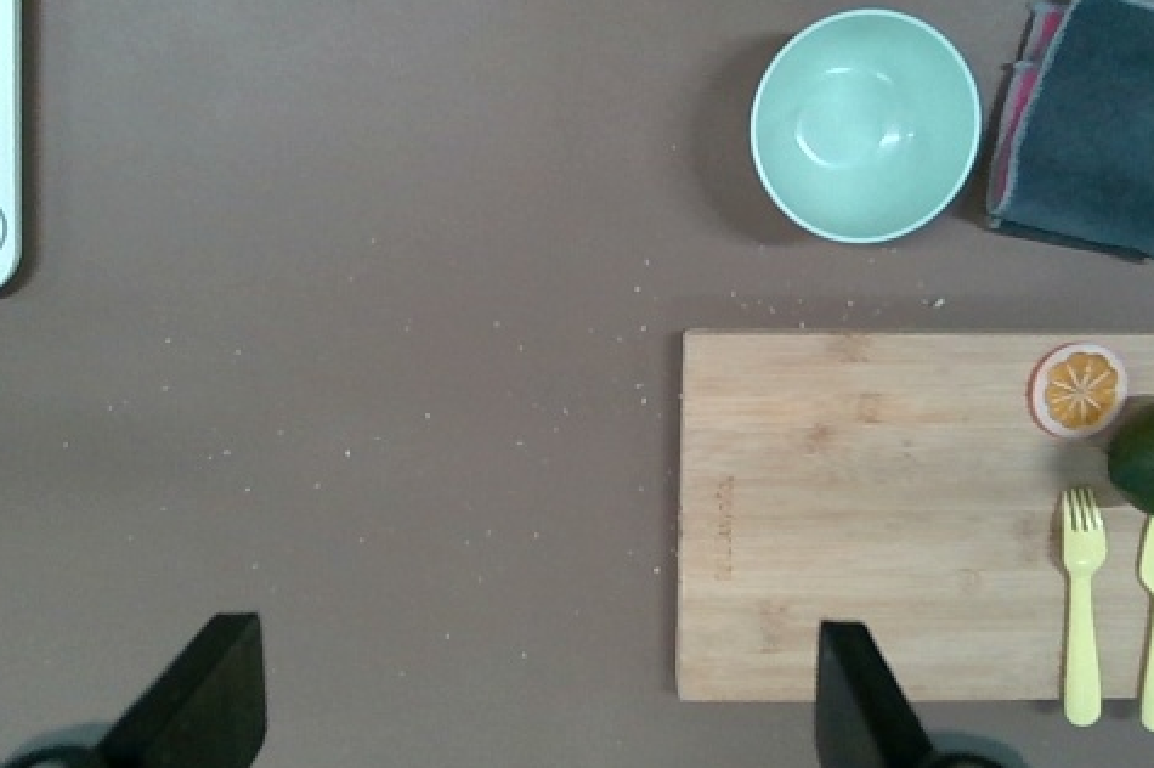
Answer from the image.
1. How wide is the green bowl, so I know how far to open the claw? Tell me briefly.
In reality, the green bowl is 11.7 cm wide.
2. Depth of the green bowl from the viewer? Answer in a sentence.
Relative to the camera, the green bowl sits at a depth of 51.8 cm.
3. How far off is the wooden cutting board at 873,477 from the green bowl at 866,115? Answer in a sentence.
The distance from the green bowl at 866,115 to the wooden cutting board at 873,477 is 21.2 cm.
